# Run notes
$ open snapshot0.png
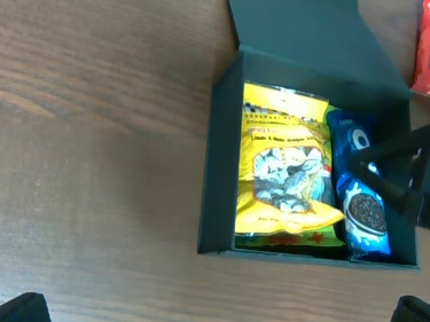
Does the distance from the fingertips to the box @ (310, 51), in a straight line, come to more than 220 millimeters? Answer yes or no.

yes

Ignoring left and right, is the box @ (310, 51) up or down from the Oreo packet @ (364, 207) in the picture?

up

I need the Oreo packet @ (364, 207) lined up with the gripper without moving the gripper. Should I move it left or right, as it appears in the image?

left

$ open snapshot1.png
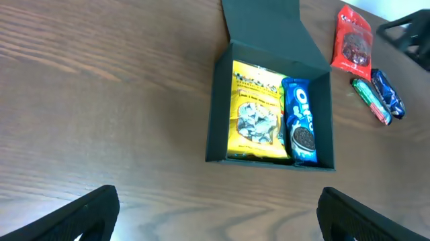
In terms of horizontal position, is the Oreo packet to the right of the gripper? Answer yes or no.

yes

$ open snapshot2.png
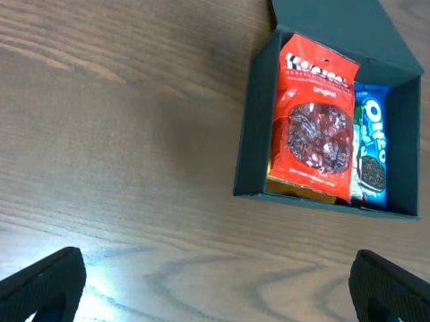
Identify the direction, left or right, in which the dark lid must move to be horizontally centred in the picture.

left

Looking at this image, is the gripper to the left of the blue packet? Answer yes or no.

yes

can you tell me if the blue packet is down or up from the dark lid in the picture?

down

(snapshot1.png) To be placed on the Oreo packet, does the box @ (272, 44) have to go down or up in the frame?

down

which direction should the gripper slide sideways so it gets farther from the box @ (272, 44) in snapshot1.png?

left

